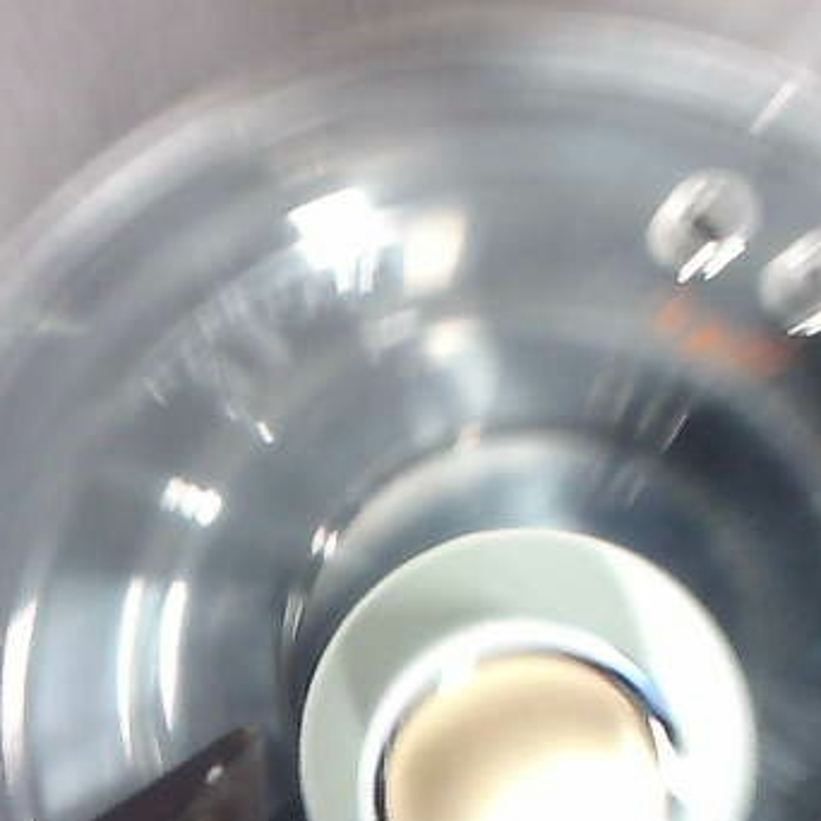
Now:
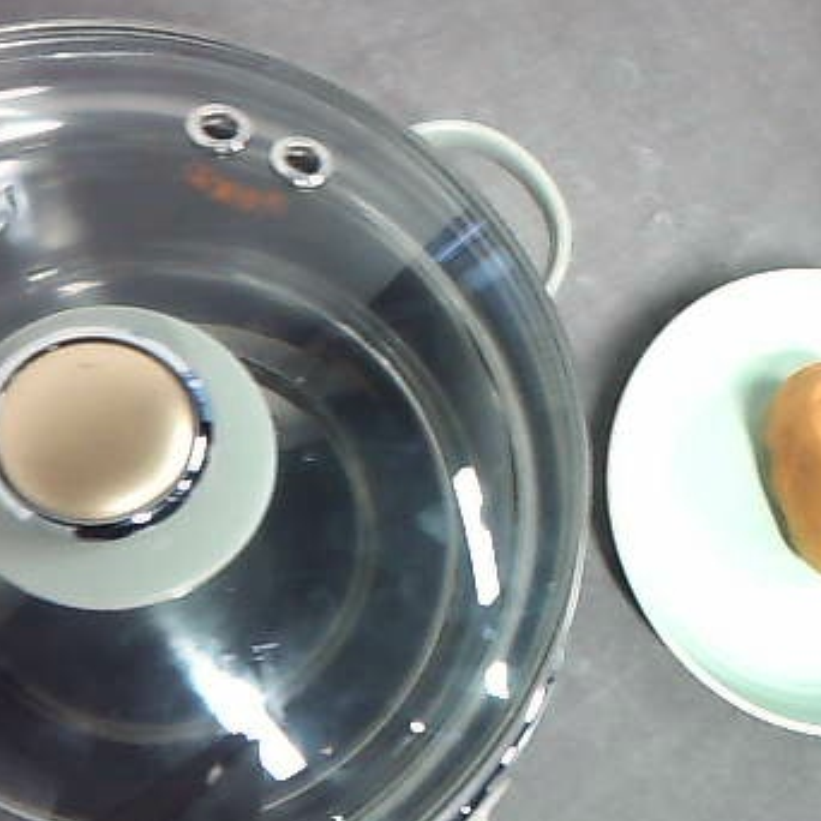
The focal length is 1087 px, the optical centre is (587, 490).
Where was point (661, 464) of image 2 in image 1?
out of view
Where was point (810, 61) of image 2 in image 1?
out of view
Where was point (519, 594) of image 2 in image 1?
out of view
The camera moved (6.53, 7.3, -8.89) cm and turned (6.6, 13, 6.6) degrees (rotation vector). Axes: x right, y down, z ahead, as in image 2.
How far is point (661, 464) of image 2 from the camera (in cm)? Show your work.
Match in image 1: out of view, so can't triangulate
Depth ≈ 47.3 cm
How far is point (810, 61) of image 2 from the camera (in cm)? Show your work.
Match in image 1: out of view, so can't triangulate
Depth ≈ 53.7 cm
